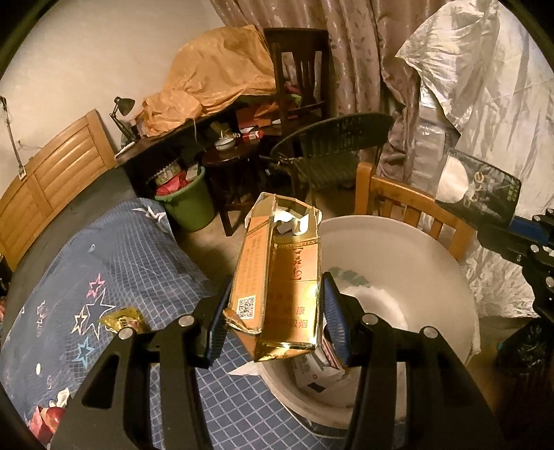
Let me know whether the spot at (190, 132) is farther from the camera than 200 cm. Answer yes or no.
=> No
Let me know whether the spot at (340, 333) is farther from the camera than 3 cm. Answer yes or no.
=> Yes
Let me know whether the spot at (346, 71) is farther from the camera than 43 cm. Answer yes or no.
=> Yes
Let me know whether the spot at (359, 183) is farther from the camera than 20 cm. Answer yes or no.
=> Yes
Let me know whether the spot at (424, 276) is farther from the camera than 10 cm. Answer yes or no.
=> Yes
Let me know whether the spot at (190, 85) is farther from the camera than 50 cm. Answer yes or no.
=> Yes
